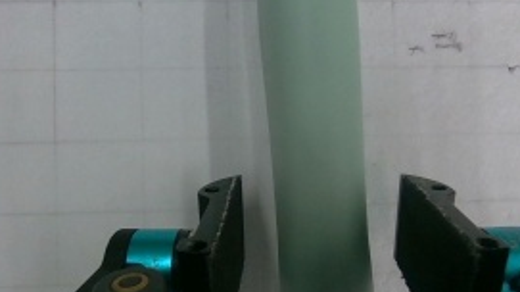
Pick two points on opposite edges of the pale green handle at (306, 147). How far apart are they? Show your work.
True size ≈ 2.1 cm
Opposite edges: (270, 150), (360, 145)
Size in the image = √((360 − 270)² + (150 − 145)²) = 90 px
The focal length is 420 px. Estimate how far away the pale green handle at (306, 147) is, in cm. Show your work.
Distance = focal length × true size / size in the image = 420 × 2.1 / 90 = 9.8 cm
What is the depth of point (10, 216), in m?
0.112
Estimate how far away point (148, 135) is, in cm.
11.5
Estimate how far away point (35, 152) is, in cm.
11.3
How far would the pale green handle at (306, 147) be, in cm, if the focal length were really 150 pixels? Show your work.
Distance = focal length × true size / size in the image = 150 × 2.1 / 90 = 3.5 cm
